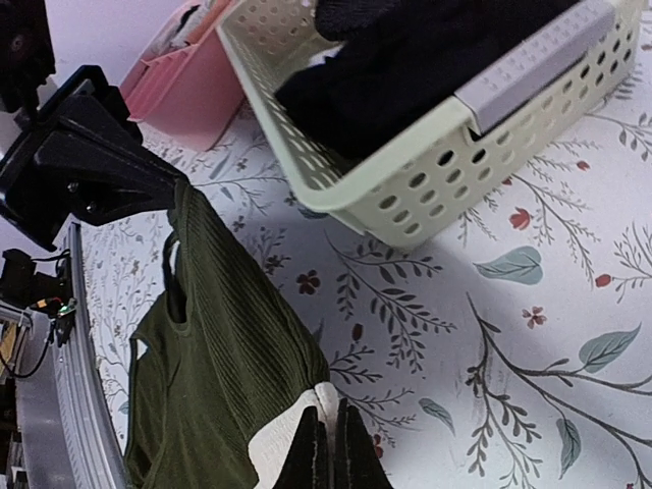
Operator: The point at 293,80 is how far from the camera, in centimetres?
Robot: 19
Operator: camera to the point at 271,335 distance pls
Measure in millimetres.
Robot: 125
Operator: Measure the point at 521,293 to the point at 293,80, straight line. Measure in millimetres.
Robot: 171
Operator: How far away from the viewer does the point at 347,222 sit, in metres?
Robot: 0.14
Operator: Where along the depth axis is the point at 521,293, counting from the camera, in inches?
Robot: 6
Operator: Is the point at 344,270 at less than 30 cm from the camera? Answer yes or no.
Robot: yes
